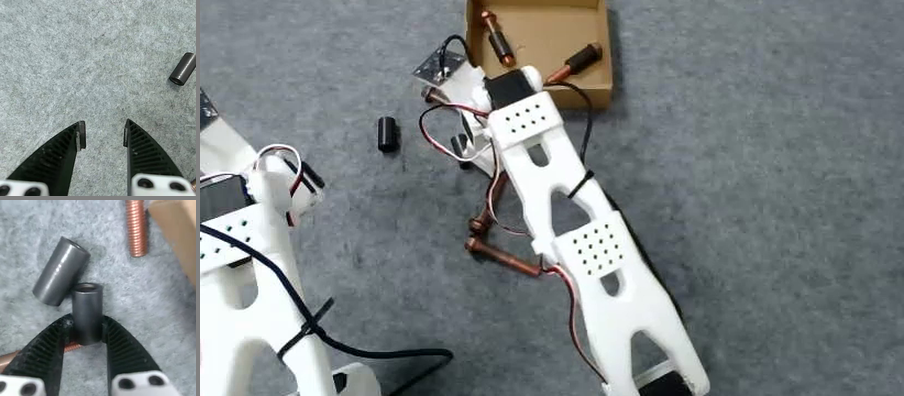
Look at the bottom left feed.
Is the upright black sleeve at <86, 312>'s width under 0.034 m?
Yes.
Longest side of the upright black sleeve at <86, 312> — how long (m)? No need to be exact. Reply in plain English.
Estimated 0.04 m.
